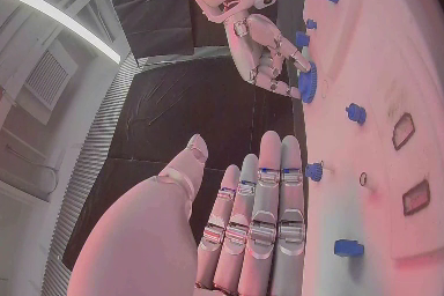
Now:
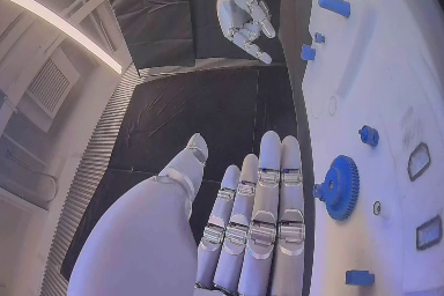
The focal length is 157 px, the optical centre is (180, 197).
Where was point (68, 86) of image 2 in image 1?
[67, 77]
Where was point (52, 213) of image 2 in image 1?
[53, 204]
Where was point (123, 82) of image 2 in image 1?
[121, 72]
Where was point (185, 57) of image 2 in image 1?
[184, 45]
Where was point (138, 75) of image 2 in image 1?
[136, 65]
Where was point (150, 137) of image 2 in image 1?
[150, 125]
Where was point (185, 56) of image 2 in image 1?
[184, 44]
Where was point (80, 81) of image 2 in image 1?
[78, 72]
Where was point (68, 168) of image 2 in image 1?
[68, 159]
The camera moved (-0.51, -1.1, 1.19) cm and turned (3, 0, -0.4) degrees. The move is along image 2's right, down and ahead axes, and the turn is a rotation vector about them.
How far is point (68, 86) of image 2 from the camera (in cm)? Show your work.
In image 1: (67, 77)
Lens distortion: too large to triangulate
Depth ≈ 166.0 cm
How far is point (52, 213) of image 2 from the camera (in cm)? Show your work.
In image 1: (53, 204)
Lens distortion: too large to triangulate
Depth ≈ 131.4 cm
